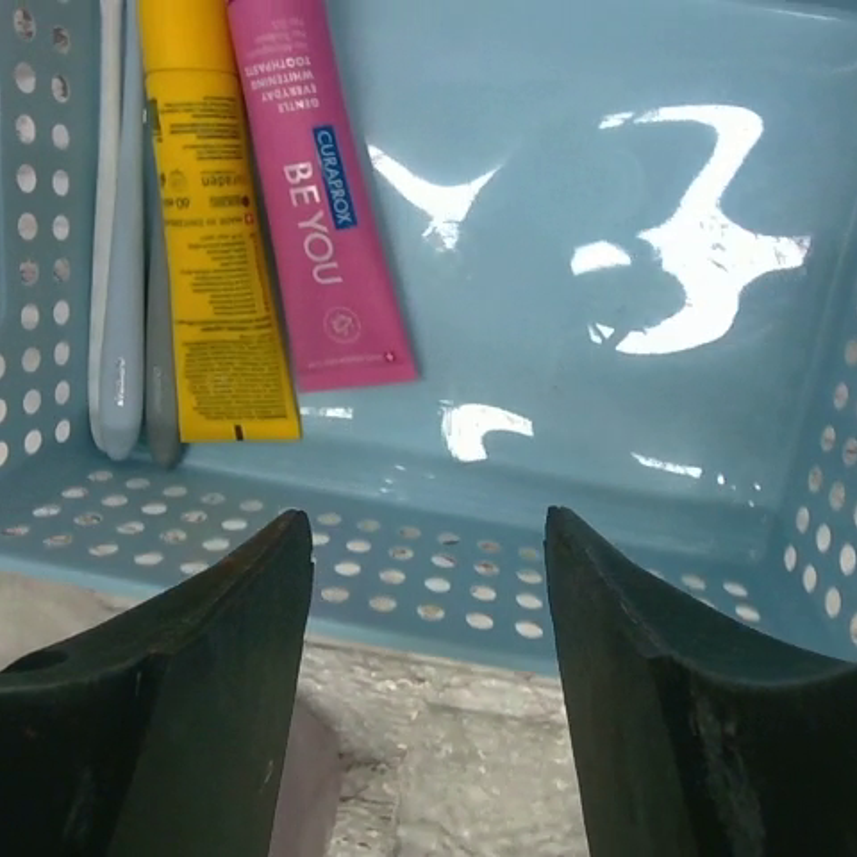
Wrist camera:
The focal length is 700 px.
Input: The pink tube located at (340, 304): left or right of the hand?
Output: Left
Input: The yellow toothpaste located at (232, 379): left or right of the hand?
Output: Left
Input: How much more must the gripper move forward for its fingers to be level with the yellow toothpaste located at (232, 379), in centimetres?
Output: 10.0 cm
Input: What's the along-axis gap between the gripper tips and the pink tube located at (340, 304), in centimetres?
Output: 11.1 cm
